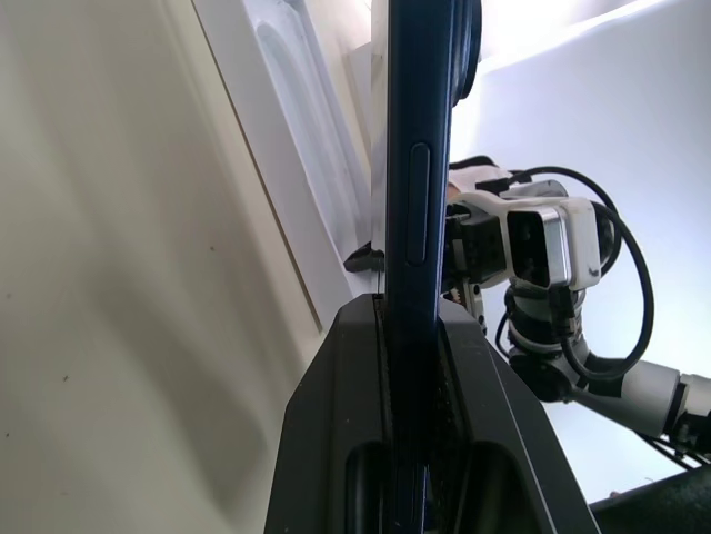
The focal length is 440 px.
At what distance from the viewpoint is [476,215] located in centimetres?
25.6

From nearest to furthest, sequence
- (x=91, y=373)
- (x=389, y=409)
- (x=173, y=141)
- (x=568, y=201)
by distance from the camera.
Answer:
(x=389, y=409) < (x=91, y=373) < (x=173, y=141) < (x=568, y=201)

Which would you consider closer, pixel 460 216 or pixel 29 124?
pixel 29 124

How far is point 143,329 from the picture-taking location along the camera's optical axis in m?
0.12

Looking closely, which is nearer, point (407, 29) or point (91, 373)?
point (407, 29)

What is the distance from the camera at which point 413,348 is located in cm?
7.5

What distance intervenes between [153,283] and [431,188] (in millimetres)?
90

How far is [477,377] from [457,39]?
5.3 centimetres

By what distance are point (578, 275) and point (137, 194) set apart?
0.637 ft

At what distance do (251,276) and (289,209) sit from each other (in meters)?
0.05

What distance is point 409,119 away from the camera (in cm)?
6.7

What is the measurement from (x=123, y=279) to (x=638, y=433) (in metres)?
0.44

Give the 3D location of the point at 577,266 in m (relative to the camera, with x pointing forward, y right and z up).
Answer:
(0.212, 0.107, 0.002)

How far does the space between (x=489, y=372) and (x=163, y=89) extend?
0.15m

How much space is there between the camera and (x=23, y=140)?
9.8 cm

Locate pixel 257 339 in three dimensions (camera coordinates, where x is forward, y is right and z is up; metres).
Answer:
(0.170, -0.039, -0.027)

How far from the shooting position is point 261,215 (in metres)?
0.20

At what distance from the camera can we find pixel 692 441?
353 mm

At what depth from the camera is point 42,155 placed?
101 mm

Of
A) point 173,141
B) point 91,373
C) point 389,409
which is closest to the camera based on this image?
point 389,409

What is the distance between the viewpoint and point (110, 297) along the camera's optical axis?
0.357ft

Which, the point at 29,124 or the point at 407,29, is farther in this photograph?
the point at 29,124

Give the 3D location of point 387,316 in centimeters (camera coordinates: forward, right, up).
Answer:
(7.5, 0.5, -0.8)
